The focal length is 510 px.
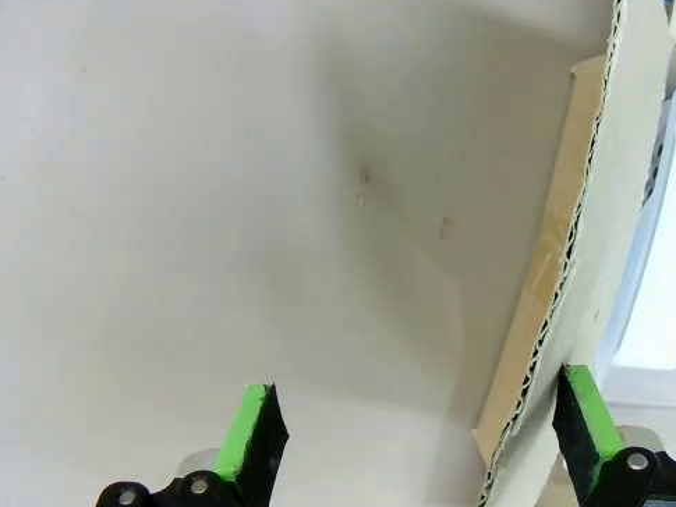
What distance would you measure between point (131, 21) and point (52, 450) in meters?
0.324

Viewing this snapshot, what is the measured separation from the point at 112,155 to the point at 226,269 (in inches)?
4.03

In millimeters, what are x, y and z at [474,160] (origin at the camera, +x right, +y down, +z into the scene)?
(80, -55, 288)

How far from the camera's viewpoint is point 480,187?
291 mm

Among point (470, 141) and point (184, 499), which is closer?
point (184, 499)

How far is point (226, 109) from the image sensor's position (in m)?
0.284

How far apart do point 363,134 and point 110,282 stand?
0.186 meters

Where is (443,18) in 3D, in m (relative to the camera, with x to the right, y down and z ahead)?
(0.061, -0.138, 0.270)

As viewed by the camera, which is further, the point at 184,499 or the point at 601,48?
the point at 601,48

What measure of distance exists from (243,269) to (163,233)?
5.5 centimetres

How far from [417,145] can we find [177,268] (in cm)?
16.4

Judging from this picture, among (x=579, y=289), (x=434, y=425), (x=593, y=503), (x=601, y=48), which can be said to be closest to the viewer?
(x=593, y=503)

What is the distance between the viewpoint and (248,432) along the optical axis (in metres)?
0.118

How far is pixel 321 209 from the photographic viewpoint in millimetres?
296

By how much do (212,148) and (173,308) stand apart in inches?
4.09

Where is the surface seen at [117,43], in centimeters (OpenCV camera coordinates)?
(-13.9, -12.8, 27.6)

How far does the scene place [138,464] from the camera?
0.339 meters

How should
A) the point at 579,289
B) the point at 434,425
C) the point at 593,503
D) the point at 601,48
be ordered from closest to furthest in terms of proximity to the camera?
the point at 593,503
the point at 579,289
the point at 601,48
the point at 434,425

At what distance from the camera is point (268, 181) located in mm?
293

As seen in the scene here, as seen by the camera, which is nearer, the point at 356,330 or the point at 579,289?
the point at 579,289

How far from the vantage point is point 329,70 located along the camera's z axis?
279mm

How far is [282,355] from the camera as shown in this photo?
31.6 cm

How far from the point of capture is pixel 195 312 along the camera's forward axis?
311 millimetres
